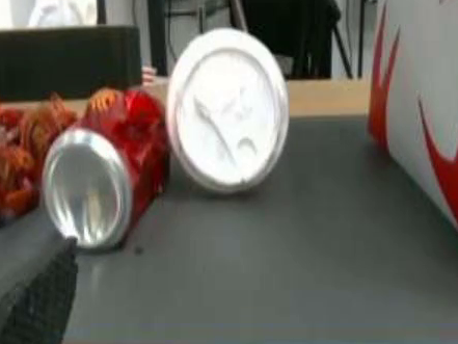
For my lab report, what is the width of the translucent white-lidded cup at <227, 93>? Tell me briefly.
The translucent white-lidded cup at <227, 93> has a width of 8.8 cm.
